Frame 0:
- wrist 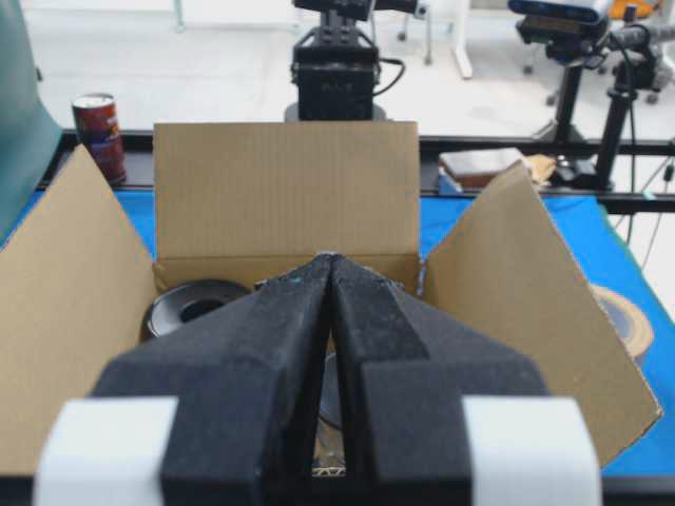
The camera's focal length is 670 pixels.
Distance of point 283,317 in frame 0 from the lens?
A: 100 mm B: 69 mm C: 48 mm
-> A
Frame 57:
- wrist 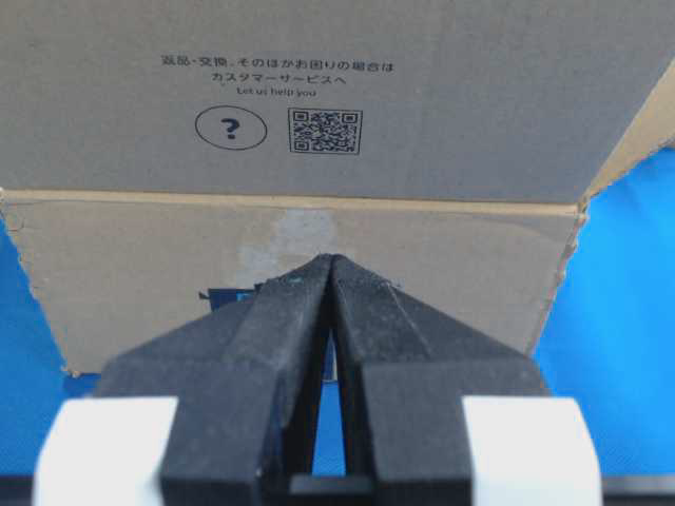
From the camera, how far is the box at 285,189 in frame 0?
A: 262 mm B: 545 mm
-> B
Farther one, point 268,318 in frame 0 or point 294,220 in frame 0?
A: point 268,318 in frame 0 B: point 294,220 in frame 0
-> B
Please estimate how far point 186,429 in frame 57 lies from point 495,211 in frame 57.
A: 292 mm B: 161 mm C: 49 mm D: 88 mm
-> B
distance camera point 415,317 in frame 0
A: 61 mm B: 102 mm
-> B
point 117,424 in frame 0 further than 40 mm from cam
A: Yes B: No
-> A
